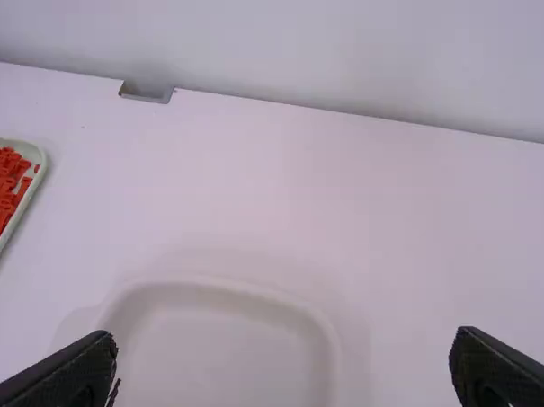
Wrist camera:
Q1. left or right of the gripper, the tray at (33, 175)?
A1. left

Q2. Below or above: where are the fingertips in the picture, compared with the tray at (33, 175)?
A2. below

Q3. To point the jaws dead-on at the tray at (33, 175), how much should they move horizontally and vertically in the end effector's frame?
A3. 26.3 cm to the left; 4.5 cm down

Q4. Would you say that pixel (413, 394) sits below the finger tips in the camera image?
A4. yes

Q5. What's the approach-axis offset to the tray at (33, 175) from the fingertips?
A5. approx. 27.7 cm

